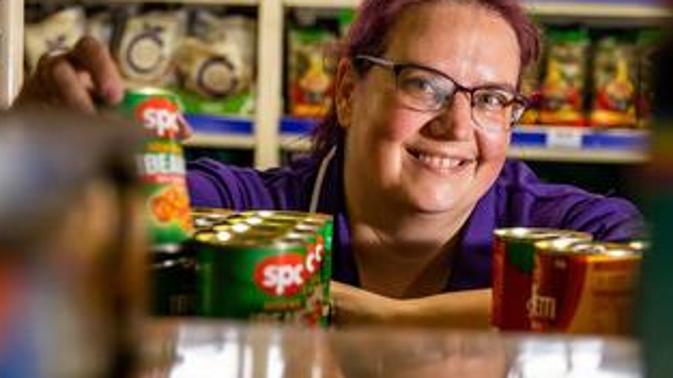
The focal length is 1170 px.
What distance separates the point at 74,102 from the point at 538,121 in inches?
93.5

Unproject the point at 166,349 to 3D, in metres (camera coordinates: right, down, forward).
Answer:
(-0.15, 0.14, 1.05)

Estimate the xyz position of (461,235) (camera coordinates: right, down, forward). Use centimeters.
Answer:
(29, 11, 269)

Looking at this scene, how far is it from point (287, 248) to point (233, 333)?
0.31 feet

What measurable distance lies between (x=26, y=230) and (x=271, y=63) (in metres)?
3.10

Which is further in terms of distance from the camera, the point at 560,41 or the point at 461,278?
the point at 560,41

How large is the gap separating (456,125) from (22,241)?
6.59ft

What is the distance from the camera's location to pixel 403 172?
2.52 meters

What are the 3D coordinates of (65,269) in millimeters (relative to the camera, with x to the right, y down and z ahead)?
(-133, 40, 581)

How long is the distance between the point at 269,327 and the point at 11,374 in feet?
2.06

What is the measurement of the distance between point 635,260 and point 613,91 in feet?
7.73

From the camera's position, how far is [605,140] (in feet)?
11.1

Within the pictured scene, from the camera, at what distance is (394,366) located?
3.38ft

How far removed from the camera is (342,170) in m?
2.75

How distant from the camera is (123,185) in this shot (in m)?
0.76

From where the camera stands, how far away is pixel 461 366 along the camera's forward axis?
1035mm

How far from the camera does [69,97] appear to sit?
4.08 feet

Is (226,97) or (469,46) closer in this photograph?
(469,46)

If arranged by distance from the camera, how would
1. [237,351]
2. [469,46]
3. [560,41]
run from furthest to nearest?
[560,41]
[469,46]
[237,351]

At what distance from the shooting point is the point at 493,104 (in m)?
2.49

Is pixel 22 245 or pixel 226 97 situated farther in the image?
pixel 226 97

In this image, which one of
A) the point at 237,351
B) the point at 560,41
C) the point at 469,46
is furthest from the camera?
the point at 560,41

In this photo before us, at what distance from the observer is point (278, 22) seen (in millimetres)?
3583
